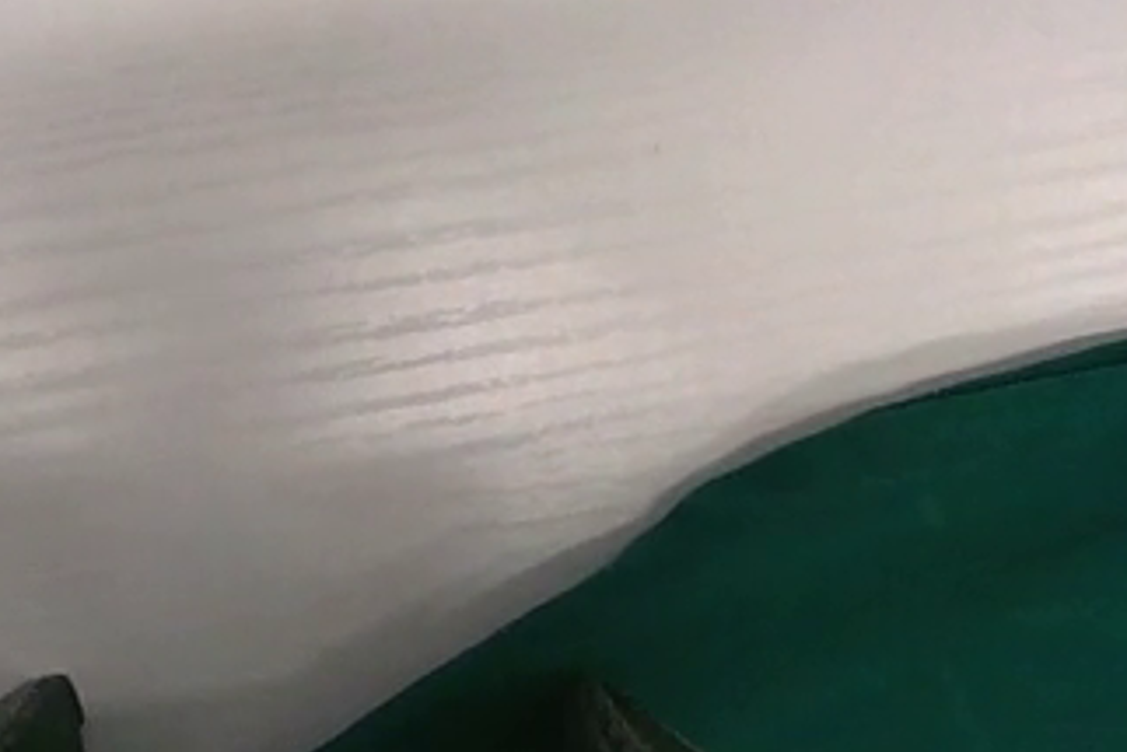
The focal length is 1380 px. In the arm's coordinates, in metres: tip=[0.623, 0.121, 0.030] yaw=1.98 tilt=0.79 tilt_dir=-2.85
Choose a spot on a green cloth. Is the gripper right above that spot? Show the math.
Green cloth: at (1111, 638)
Going straight down, the gripper lands at: (317, 695)
Offset right in the image ≈ 0.093 m
Offset up in the image ≈ 0.006 m
Image right, in the arm's axes = (cos(yaw), sin(yaw)) = (cos(1.98), sin(1.98)) = (-0.398, 0.917)
Image up, in the arm's axes = (-sin(yaw), cos(yaw)) = (-0.917, -0.398)
Move = offset right × image right + offset up × image up = 0.093 × (-0.398, 0.917) + 0.006 × (-0.917, -0.398) = (-0.043, 0.083) m
Target = tip + move = (0.623, 0.121) + (-0.043, 0.083) = (0.580, 0.204) m
Length of the move = √((-0.043)² + 0.083²) = 0.093 m
Lined up (within 0.02 m)? 0.093 ≥ 0.02, so no
